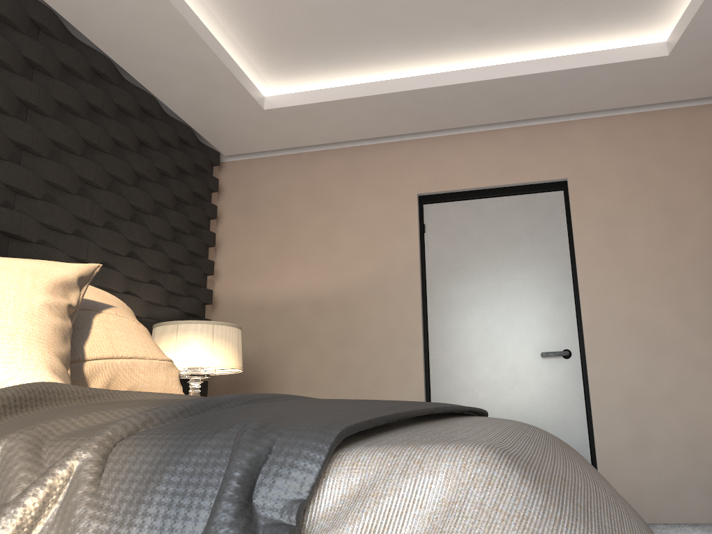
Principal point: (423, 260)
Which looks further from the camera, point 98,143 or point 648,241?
point 648,241

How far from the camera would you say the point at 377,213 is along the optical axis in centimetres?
418

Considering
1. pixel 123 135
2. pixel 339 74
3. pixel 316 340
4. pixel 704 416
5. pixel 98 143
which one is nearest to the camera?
pixel 98 143

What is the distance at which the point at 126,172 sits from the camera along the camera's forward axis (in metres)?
3.28

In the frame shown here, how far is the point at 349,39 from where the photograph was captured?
11.3 feet

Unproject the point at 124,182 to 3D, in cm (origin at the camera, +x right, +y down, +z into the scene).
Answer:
(-161, -42, 330)

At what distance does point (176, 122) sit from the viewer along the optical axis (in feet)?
12.6

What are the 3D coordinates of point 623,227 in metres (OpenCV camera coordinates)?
(1.26, -0.21, 3.84)

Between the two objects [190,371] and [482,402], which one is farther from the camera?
[482,402]

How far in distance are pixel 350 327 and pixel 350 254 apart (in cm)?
50

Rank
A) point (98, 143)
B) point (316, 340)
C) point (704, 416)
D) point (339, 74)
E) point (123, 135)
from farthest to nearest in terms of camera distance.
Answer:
point (316, 340) > point (339, 74) > point (704, 416) > point (123, 135) > point (98, 143)

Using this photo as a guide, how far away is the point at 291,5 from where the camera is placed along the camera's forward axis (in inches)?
124

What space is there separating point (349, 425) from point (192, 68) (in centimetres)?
326

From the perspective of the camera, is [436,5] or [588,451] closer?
[436,5]

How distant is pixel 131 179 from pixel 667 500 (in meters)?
3.45

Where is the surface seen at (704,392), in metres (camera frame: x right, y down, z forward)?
(1.61, 0.76, 3.52)

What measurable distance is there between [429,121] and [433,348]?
1485 mm

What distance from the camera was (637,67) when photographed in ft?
11.4

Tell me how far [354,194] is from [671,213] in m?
2.08

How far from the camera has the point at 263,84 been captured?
152 inches

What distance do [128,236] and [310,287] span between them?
123 centimetres

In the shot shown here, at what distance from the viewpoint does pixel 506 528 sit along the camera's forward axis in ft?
1.47

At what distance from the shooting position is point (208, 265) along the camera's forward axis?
4075mm
